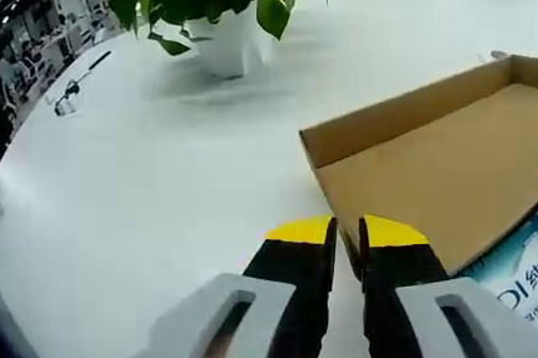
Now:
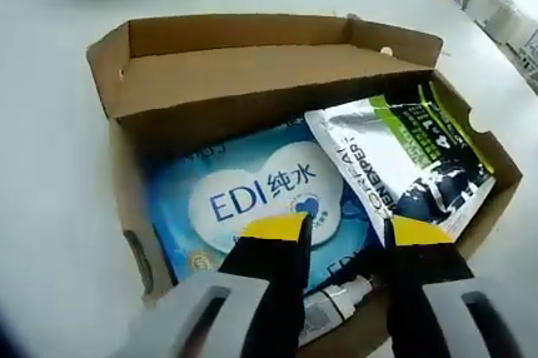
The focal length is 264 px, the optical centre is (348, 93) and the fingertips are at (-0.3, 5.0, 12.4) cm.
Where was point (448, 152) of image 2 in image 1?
out of view
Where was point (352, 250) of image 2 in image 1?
out of view
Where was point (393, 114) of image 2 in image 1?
out of view
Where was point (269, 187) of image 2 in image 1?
[528, 282]
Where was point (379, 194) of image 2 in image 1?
out of view
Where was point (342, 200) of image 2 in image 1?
out of view
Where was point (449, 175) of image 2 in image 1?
out of view
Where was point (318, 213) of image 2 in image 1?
out of view
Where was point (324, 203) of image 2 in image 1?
out of view
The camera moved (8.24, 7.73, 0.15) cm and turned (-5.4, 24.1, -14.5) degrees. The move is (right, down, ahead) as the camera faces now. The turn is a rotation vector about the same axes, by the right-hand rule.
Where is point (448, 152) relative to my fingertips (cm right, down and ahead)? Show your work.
In image 1: out of view, so can't triangulate
Depth ~ 21.8 cm
Right of the camera ~ 8.8 cm
Down from the camera ~ 5.2 cm
Offset = (right, down, depth) - fingertips = (8.8, 5.2, 21.8) - (-0.3, 5.0, 12.4) = (9.1, 0.2, 9.4) cm
Between the fingers? no
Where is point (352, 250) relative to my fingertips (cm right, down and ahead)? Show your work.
In image 1: out of view, so can't triangulate
Depth ~ 14.9 cm
Right of the camera ~ 0.2 cm
Down from the camera ~ 10.1 cm
Offset = (right, down, depth) - fingertips = (0.2, 10.1, 14.9) - (-0.3, 5.0, 12.4) = (0.5, 5.1, 2.5) cm
Between the fingers? no
